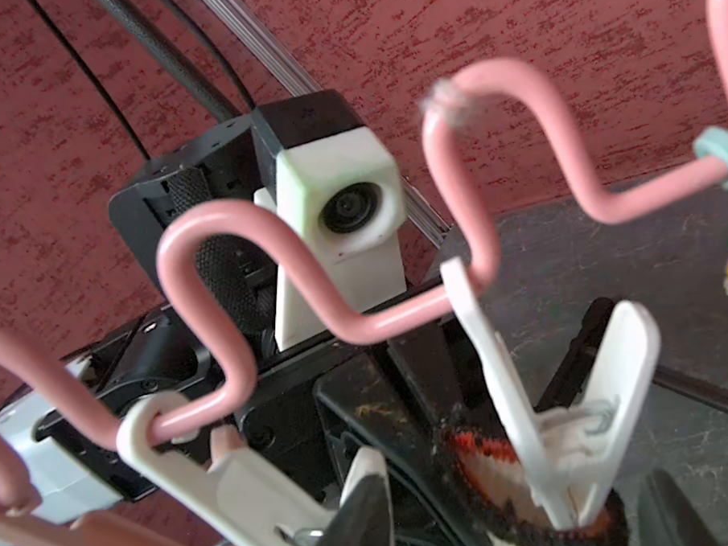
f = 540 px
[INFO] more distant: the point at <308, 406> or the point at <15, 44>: The point at <15, 44>
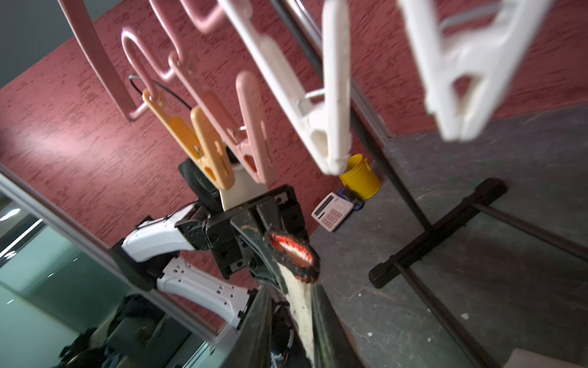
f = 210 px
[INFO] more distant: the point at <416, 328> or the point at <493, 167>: The point at <493, 167>
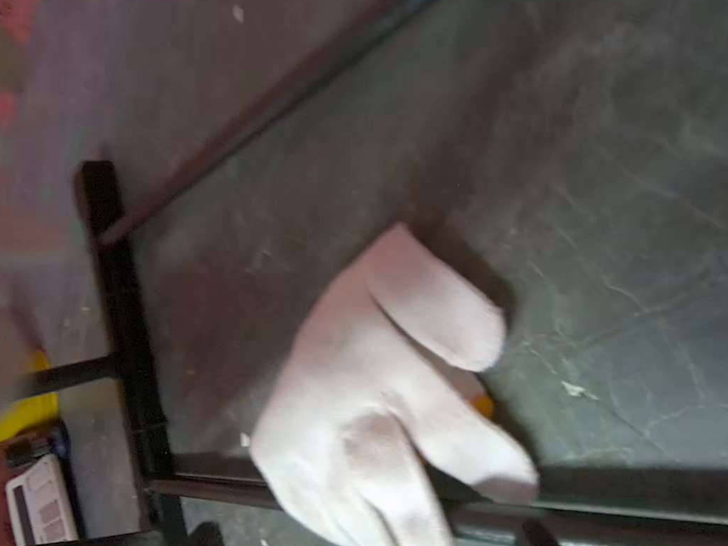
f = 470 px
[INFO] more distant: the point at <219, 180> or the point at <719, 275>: The point at <219, 180>
